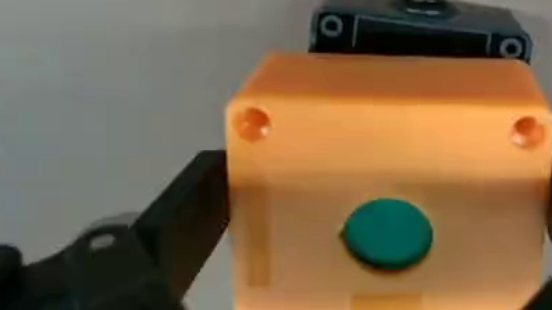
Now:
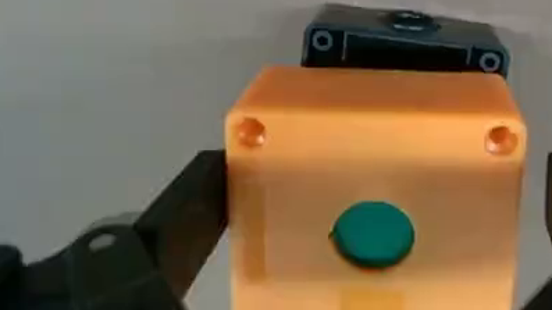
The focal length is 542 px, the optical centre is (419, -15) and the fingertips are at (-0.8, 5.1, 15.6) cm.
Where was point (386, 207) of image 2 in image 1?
[401, 205]
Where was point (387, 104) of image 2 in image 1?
[402, 93]
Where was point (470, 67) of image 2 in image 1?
[490, 53]
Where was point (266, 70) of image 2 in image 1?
[270, 57]
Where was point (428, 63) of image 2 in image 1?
[445, 49]
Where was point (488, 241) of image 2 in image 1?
[511, 244]
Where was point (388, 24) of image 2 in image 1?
[401, 8]
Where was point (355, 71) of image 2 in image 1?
[366, 58]
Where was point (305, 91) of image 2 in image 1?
[312, 79]
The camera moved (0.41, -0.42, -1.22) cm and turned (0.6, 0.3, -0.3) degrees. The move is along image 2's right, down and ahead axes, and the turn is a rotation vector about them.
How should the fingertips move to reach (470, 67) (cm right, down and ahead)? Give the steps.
Same point in image 1: (490, 53)
Lens distortion: small
Corrected for the turn = (490, 53) rotated by (-0.6, -0.3, 0.3) degrees = (487, 59)
Parallax in x = 487 - 470 = 17 px
Pixels from centre = 487 - 419 = 68 px
Depth = (focal length × move right - pixels from centre × move ahead) / parallax = (542 × 0.41 - 68 × (-1.22)) / 17 = (222.22 - (-82.96)) / 17 = 305.18 / 17 = 18.0 cm
Right of the camera = (x - centre x) × depth / focal length = (470 - 419) × 18.0 / 542 = 1.7 cm
Down from the camera = (y - centre y) × depth / focal length = (67 - (-15)) × 18.0 / 542 = 2.7 cm
Offset = (right, down, depth) - fingertips = (1.7, 2.7, 18.0) - (-0.8, 5.1, 15.6) = (2.5, -2.4, 2.4) cm
Is that point where the fingertips would close? no
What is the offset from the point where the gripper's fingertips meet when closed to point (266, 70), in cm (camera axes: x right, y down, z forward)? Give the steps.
Same point in image 1: (270, 57)
Lens distortion: small
Corrected for the turn = (270, 57) rotated by (-0.6, -0.3, 0.3) degrees = (266, 62)
Parallax in y = 62 - 70 = -8 px, too small to triangulate
Depth by eye ≈ 16.3 cm
Right of the camera = (x - centre x) × depth / focal length = (266 - 419) × 16.3 / 542 = -4.6 cm
Down from the camera = (y - centre y) × depth / focal length = (70 - (-15)) × 16.3 / 542 = 2.6 cm
Offset = (right, down, depth) - fingertips = (-4.6, 2.6, 16.3) - (-0.8, 5.1, 15.6) = (-3.8, -2.5, 0.7) cm
Is that point where the fingertips would close? no
